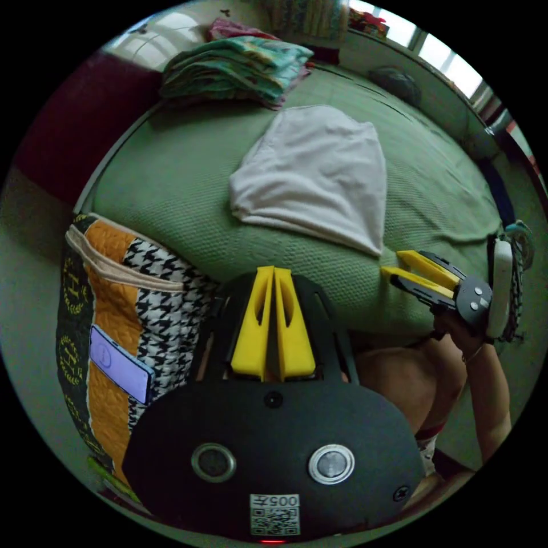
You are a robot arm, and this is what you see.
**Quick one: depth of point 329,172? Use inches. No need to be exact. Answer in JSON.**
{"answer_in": 10}

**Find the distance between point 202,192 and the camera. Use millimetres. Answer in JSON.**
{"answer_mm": 254}

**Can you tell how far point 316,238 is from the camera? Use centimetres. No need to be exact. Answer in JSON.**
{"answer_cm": 27}

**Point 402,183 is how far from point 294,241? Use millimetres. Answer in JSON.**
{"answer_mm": 323}

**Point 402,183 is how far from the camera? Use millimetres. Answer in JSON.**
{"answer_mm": 275}

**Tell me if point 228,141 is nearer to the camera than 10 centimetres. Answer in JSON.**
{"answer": false}

